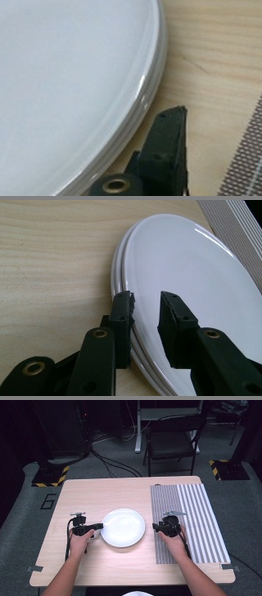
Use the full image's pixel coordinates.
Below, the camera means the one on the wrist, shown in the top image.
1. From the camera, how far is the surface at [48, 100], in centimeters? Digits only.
20.6
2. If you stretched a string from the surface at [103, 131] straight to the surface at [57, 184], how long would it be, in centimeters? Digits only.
2.8
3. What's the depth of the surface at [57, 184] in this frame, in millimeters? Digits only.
141
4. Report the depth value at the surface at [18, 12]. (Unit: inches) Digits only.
10.3
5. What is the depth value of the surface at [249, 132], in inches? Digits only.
5.6
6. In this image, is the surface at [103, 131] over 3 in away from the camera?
Yes
